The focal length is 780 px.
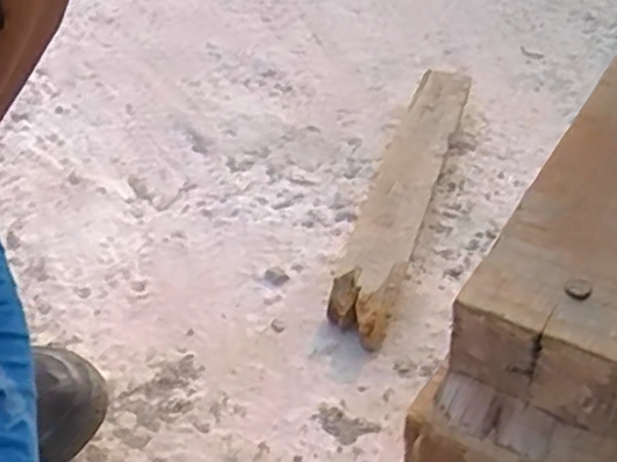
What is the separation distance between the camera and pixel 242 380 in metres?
0.586

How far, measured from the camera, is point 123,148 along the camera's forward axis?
849 millimetres

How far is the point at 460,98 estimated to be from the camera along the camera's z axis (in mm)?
845

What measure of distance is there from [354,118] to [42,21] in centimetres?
50.7

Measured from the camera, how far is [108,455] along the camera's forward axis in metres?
0.538

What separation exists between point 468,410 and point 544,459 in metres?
0.027

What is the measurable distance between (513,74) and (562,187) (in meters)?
0.799

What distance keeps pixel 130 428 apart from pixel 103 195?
11.28 inches

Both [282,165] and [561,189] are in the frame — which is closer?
[561,189]

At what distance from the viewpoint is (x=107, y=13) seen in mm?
1106

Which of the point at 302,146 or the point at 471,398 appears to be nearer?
the point at 471,398

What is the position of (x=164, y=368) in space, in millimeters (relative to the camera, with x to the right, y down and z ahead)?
(-111, 106, 601)

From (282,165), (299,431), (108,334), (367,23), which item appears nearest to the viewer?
(299,431)

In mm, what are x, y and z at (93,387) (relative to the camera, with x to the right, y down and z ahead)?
(-146, 106, 532)

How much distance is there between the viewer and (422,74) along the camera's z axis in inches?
36.79

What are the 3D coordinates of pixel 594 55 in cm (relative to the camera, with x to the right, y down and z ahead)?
(37.6, -23.1, 100.9)

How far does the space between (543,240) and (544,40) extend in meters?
0.954

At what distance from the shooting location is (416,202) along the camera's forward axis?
0.695m

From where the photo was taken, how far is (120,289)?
26.15 inches

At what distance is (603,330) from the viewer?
223 mm

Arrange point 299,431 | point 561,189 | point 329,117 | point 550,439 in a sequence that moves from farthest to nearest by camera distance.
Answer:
1. point 329,117
2. point 299,431
3. point 561,189
4. point 550,439

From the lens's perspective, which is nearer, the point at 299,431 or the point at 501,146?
the point at 299,431

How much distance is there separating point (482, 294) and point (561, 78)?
31.48 inches
